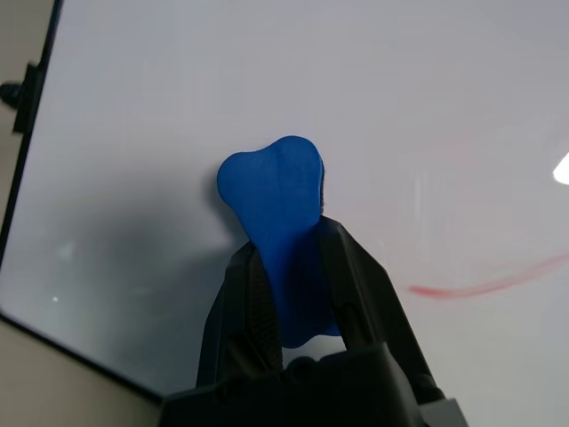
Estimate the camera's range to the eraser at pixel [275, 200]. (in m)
Approximately 0.127 metres.
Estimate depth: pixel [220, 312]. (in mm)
That's 99 millimetres.
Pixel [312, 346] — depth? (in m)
Roughly 0.137 metres.
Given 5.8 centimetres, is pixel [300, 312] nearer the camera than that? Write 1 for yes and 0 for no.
0
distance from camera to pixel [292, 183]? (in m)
Looks like 0.125 metres.
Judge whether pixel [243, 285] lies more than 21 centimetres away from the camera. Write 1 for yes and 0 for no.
0
